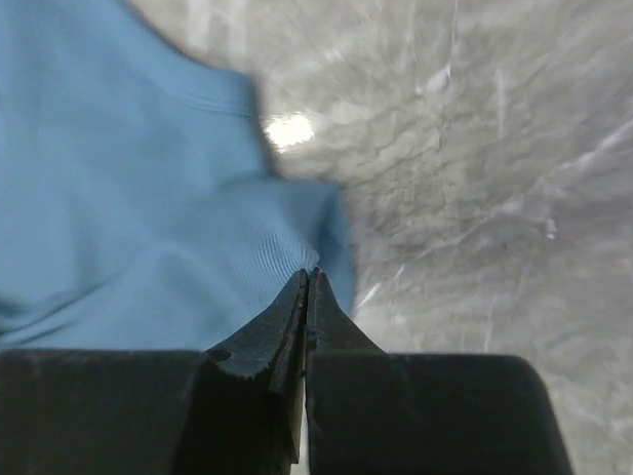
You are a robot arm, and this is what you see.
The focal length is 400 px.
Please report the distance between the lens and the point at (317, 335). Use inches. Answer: 3.4
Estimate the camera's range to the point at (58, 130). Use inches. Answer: 8.5
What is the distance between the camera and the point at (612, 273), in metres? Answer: 0.180
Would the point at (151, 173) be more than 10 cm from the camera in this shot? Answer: Yes
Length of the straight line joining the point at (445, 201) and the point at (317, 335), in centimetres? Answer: 12.3
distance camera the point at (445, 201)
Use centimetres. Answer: 18.8
